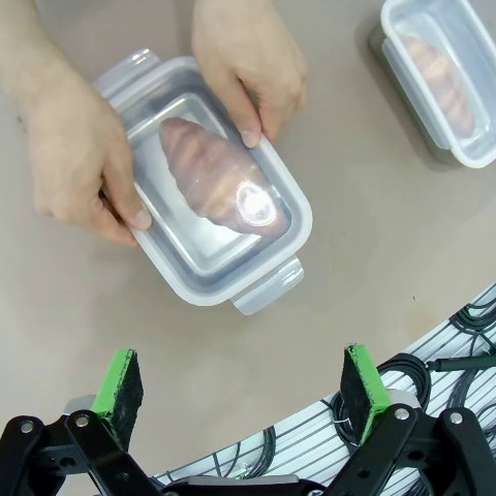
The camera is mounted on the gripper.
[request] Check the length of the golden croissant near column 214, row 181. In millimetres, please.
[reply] 133
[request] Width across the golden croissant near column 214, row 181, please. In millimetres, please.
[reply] 68
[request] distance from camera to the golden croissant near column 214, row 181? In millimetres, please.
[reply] 311
